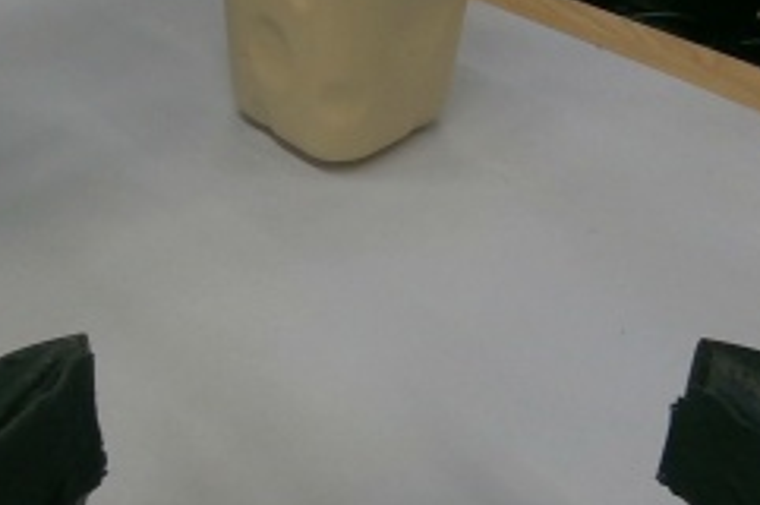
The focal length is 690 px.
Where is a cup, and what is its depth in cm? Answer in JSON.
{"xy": [351, 52], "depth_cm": 26.0}
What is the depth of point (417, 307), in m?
0.251
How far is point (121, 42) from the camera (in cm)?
37.7
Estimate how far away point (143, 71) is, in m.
0.357
